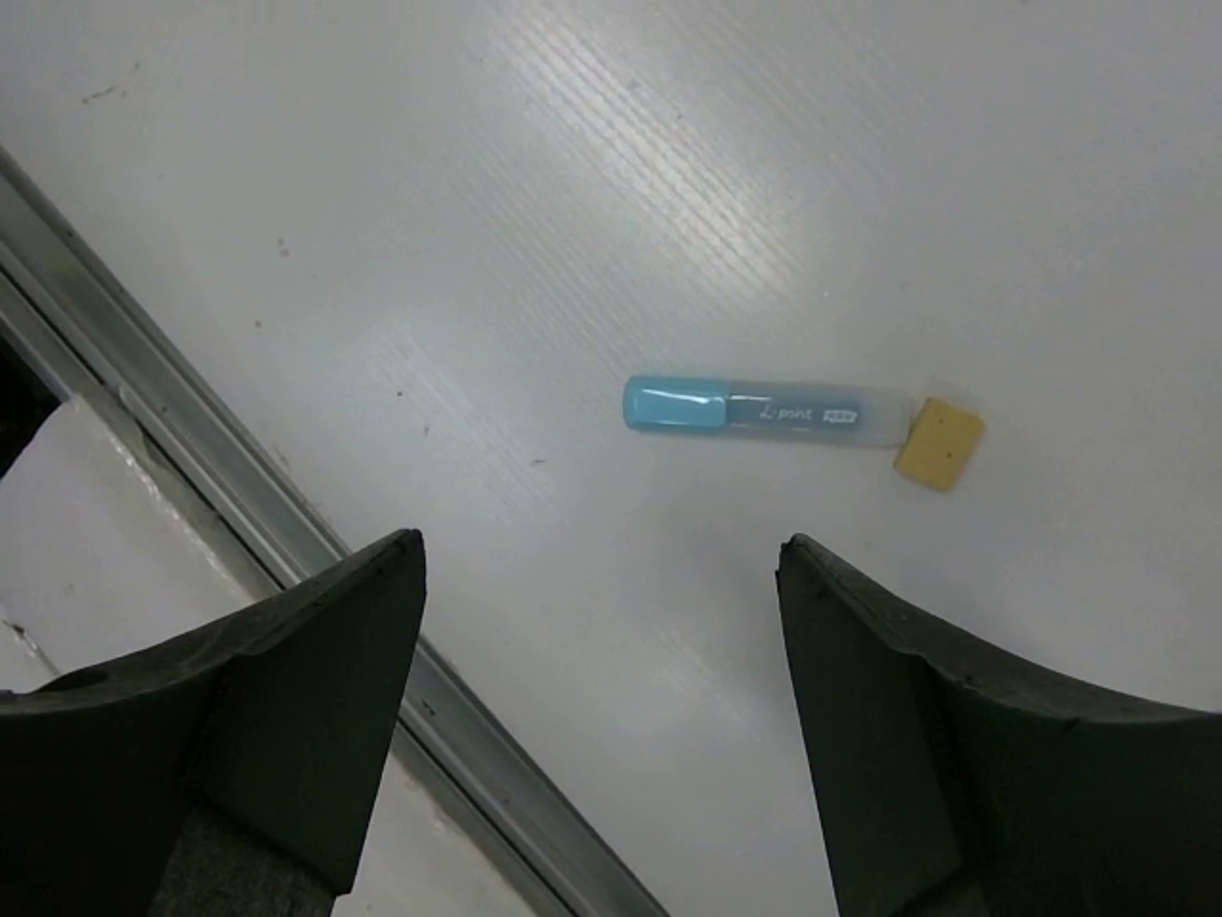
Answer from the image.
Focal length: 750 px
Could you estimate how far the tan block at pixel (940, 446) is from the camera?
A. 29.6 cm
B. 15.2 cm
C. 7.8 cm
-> A. 29.6 cm
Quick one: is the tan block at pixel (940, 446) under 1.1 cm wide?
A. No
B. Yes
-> A. No
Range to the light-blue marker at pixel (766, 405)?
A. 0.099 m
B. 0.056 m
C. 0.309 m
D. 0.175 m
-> C. 0.309 m
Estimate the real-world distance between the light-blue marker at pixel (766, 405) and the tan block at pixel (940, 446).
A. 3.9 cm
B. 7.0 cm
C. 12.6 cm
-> B. 7.0 cm
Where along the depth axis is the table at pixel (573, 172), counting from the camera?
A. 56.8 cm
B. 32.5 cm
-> B. 32.5 cm
